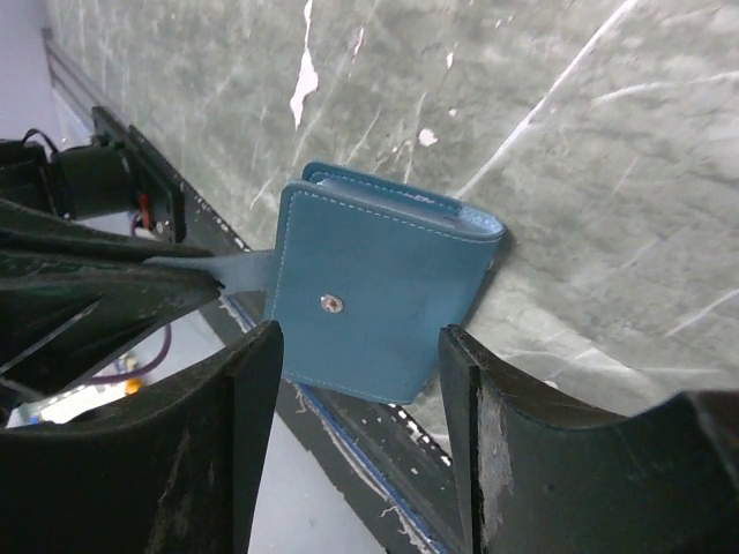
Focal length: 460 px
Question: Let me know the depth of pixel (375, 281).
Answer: 0.169 m

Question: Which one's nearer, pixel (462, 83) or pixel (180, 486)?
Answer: pixel (180, 486)

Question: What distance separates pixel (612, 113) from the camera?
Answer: 0.126 m

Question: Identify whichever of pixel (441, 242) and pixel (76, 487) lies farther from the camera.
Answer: pixel (441, 242)

